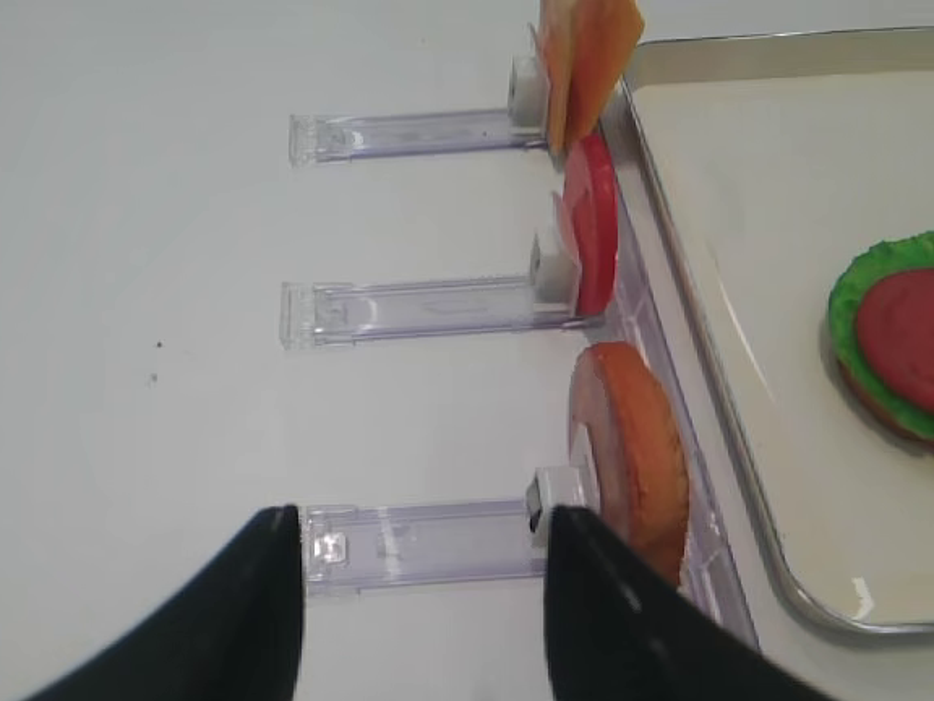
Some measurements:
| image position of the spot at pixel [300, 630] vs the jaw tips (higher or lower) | lower |
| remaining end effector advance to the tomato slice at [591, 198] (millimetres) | 241 |
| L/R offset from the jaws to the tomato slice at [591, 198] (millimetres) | right: 76 |
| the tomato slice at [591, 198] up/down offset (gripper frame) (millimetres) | up: 7 |
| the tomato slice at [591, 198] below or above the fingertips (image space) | above |
